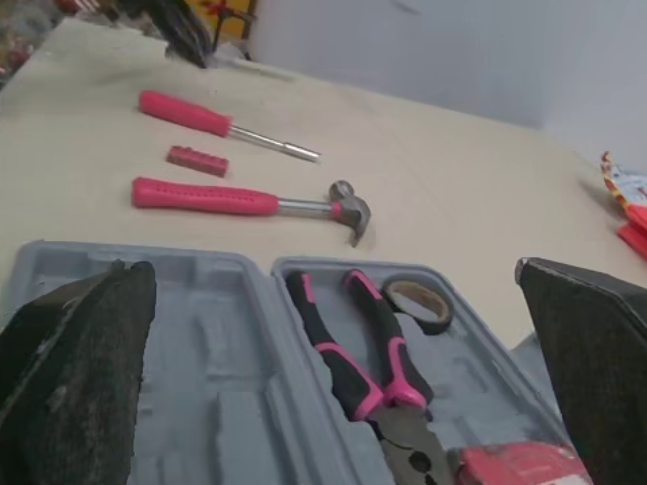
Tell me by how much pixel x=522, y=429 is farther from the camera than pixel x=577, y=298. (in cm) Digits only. 17.1
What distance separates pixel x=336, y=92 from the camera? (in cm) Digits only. 74.6
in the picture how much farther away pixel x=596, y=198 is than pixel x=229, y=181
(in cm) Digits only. 30.2
